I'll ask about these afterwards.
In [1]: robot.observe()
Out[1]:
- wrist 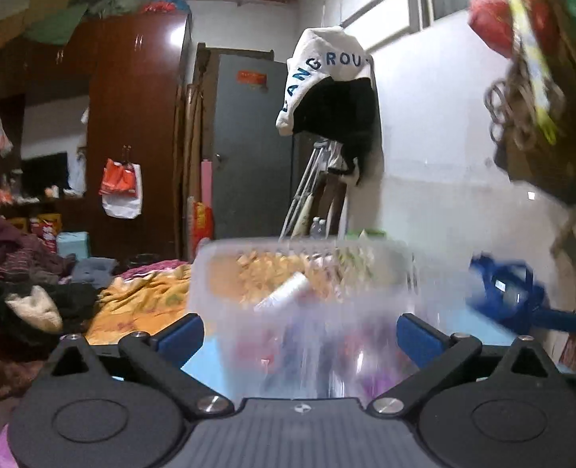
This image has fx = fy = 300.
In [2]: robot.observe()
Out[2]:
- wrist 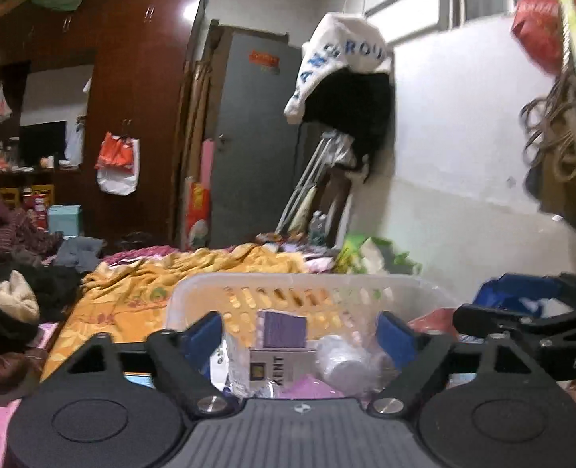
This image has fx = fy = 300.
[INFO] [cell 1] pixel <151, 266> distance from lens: 126 centimeters
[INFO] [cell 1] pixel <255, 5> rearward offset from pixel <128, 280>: 136 centimeters
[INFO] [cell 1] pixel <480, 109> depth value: 76 centimeters
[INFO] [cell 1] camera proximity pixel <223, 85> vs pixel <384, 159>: pixel <384, 159>
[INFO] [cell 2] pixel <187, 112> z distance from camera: 231 centimeters
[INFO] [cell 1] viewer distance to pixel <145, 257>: 227 centimeters
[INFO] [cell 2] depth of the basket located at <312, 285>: 30 centimeters
